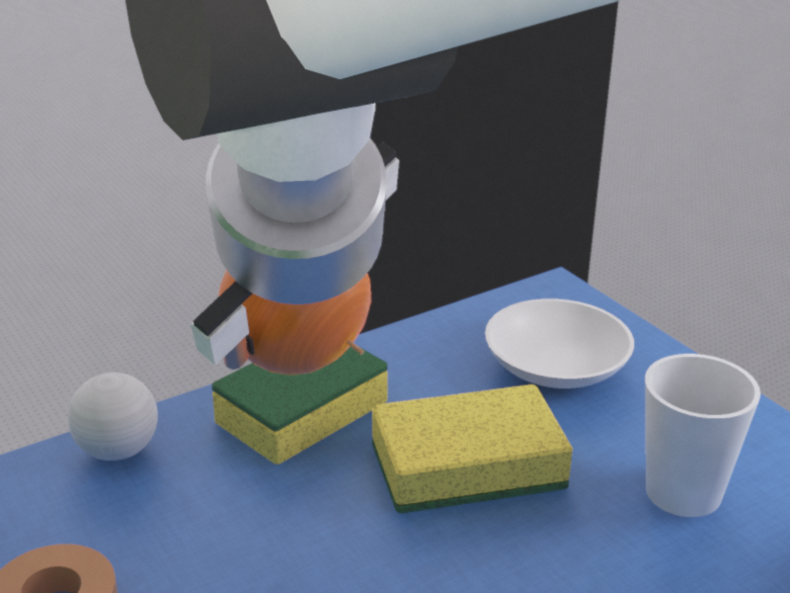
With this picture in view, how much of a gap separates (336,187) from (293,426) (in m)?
0.30

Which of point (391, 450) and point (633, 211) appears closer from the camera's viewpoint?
point (391, 450)

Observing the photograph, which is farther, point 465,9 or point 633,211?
point 633,211

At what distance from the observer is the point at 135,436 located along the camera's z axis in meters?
0.74

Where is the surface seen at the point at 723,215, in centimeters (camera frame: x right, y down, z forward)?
(90.2, -22.1, 321.6)

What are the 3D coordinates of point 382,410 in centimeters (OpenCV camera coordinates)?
(-0.8, 7.4, 76.2)

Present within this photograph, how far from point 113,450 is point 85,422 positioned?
25mm

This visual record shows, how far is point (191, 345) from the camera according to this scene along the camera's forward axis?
262.3cm

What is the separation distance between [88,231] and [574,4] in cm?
292.3

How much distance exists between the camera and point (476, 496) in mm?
731

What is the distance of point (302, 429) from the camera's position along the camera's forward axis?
0.77 m

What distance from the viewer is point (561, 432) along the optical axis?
74.4 cm

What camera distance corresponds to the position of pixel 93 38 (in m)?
4.47

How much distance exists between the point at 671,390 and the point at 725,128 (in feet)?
10.51

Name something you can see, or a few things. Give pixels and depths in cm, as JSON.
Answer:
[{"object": "cup", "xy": [691, 440], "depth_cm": 68.7}, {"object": "bowl", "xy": [559, 342], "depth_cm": 88.8}]

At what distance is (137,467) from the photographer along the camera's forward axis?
0.76m

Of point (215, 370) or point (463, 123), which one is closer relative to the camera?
point (463, 123)

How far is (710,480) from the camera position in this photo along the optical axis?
0.71 meters
